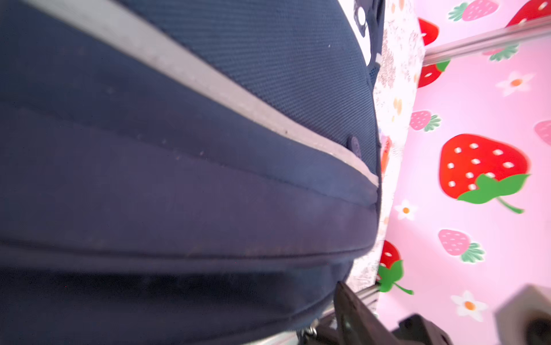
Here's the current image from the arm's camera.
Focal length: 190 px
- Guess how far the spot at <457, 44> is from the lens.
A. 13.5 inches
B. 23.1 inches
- B
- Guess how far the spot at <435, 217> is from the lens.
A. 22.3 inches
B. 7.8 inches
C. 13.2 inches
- A
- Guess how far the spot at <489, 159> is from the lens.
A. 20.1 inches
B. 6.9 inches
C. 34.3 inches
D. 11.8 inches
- A
